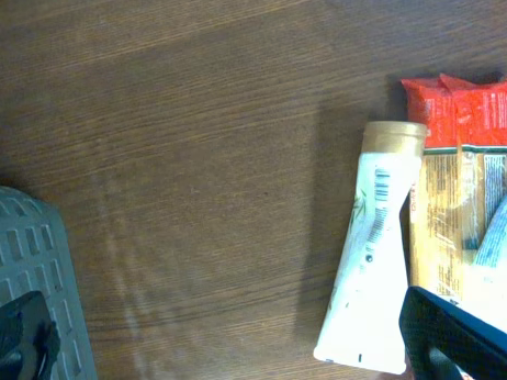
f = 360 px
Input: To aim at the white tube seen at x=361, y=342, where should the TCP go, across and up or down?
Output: Right by 11.7 centimeters, down by 18.7 centimeters
